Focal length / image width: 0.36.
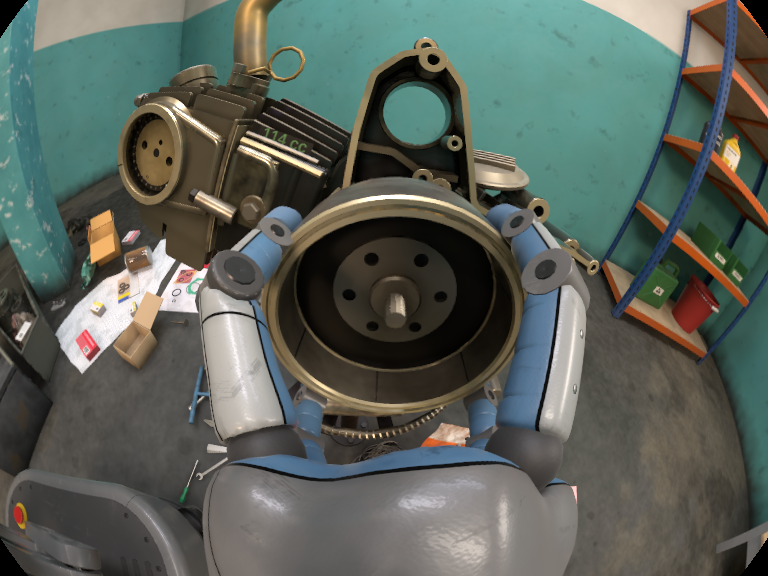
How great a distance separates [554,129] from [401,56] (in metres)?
1.453

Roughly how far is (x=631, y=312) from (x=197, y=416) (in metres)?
1.729

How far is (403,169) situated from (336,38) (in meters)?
1.773

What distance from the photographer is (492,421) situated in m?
0.110

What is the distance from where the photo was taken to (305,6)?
3.475ft

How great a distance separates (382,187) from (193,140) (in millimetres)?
150

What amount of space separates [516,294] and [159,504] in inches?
19.78

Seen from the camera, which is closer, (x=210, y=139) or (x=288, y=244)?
(x=288, y=244)

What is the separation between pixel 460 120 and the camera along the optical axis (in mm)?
138

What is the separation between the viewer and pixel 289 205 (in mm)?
168

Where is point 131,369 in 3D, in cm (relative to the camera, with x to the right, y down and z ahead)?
(-70.7, 22.8, 52.0)

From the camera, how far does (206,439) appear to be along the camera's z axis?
1.523ft

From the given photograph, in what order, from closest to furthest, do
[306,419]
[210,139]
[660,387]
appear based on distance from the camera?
[306,419] → [210,139] → [660,387]

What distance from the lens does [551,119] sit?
1039 millimetres

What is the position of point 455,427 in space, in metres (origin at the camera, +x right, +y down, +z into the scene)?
(0.172, 0.335, 0.591)

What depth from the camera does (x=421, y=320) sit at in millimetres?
145

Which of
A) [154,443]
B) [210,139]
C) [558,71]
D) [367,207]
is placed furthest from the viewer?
[558,71]

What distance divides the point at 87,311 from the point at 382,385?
117.8 centimetres

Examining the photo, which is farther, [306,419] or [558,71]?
[558,71]

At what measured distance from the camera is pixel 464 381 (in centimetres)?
13.1

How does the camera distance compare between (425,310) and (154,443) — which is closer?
(425,310)

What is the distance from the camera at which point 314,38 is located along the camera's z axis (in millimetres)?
1203

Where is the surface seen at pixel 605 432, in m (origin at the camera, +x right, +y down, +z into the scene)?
(0.695, 0.453, 0.584)
